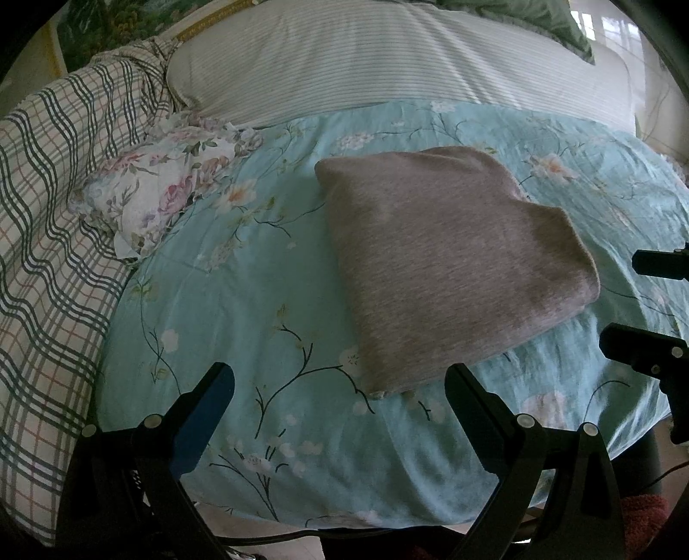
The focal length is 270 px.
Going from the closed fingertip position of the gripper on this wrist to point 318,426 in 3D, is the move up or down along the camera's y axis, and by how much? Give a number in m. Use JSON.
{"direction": "down", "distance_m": 0.068}

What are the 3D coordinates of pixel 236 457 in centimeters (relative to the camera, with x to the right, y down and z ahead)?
(-8.5, 13.7, 17.4)

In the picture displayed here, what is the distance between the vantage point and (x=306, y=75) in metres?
0.463

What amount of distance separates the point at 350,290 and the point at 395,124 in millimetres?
429

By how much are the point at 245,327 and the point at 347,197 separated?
17.2 cm

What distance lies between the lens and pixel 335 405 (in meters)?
0.188

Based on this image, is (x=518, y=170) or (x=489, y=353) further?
(x=518, y=170)

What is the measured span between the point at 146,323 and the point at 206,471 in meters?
0.215

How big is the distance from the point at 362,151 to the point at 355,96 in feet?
0.727

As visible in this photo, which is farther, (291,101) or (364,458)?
(291,101)

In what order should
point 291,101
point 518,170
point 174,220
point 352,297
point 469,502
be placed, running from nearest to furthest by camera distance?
1. point 469,502
2. point 352,297
3. point 518,170
4. point 174,220
5. point 291,101

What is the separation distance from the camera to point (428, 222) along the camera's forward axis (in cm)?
23.0

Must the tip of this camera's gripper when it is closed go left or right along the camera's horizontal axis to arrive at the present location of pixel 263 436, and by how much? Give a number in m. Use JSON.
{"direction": "left", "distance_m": 0.060}

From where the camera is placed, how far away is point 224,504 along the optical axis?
15.4 cm

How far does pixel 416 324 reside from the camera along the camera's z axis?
184mm

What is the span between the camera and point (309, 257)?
11.73 inches

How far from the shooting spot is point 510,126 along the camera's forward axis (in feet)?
1.337

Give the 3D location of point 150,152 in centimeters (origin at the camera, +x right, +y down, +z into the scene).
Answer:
(-40.3, -29.0, 40.1)

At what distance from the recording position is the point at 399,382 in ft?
0.557

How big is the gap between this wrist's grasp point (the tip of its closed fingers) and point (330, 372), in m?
0.083

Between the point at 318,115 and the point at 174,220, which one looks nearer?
the point at 174,220

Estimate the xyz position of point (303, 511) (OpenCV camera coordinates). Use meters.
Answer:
(-0.028, 0.168, 0.148)

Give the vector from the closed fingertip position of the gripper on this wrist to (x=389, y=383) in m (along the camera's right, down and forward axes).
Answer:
(0.034, 0.029, 0.040)

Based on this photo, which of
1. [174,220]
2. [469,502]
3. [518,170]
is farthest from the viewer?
[174,220]

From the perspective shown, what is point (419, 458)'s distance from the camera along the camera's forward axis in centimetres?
15.3

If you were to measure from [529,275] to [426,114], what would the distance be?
459mm

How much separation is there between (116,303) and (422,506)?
474 mm
